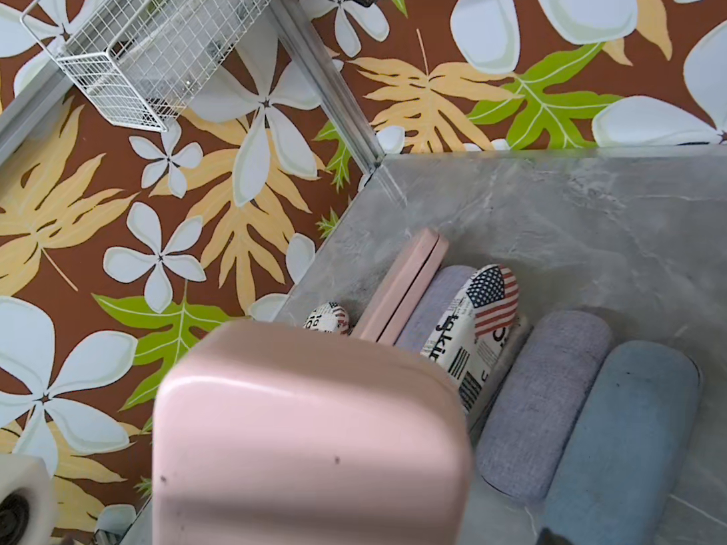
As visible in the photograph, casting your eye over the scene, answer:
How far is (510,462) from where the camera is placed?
36.7 centimetres

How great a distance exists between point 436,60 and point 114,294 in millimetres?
513

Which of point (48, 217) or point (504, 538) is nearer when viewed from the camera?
point (504, 538)

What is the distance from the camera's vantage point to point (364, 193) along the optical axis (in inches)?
29.81

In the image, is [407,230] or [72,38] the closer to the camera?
[72,38]

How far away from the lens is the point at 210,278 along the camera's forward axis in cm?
66.6

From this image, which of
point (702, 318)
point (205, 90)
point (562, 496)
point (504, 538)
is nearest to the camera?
point (562, 496)

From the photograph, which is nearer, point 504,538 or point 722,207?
point 504,538

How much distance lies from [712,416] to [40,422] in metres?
0.694

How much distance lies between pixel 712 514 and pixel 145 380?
0.621 m

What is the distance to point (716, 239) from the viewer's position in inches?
17.22

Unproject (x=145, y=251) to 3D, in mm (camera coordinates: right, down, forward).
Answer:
(-305, -28, 589)

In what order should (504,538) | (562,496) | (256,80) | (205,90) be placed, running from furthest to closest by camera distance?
(256,80), (205,90), (504,538), (562,496)

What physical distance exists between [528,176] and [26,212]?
1.978 ft

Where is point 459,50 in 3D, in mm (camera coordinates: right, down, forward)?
(109, -248, 598)

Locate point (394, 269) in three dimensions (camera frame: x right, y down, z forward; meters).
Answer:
(0.029, -0.001, 0.504)

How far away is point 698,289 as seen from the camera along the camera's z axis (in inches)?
16.48

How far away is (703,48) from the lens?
0.465 m

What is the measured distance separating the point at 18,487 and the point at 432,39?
61.2cm

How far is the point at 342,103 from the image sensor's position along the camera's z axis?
0.765m

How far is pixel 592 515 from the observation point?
12.68 inches

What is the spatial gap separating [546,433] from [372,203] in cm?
44.3

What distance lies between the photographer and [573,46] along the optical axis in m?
0.523
